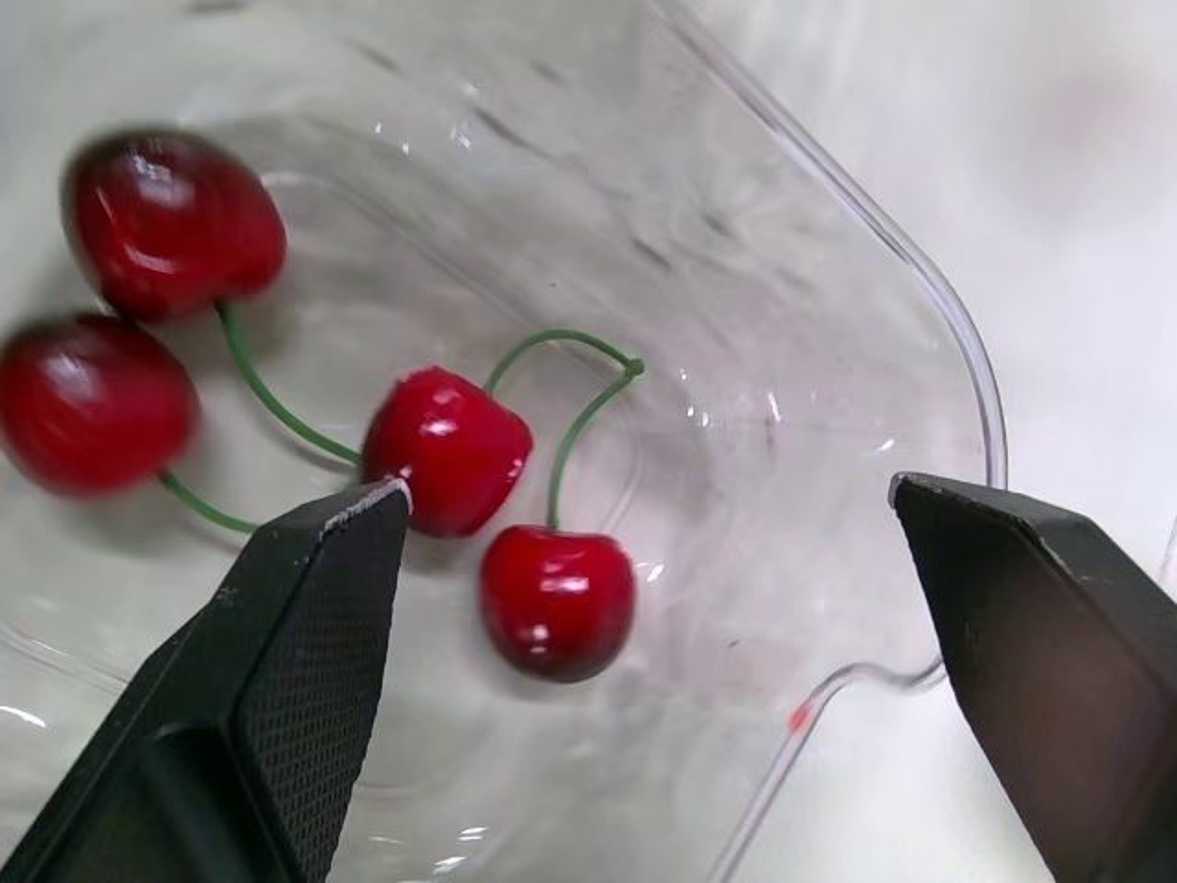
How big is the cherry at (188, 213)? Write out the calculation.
Actual size: about 3.1 cm
Edge pixels: (75, 247), (265, 191)
Size in pixels = sqrt((265 - 75)^2 + (247 - 191)^2) = 198 px
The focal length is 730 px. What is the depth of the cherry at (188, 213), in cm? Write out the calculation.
Depth = focal length * actual size / size in pixels = 730 * 3.1 / 198 = 11.4 cm
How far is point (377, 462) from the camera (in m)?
0.134
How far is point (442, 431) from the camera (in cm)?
13.4
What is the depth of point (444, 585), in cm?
14.9
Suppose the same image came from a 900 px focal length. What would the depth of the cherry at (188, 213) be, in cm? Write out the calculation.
Depth = focal length * actual size / size in pixels = 900 * 3.1 / 198 = 14.1 cm
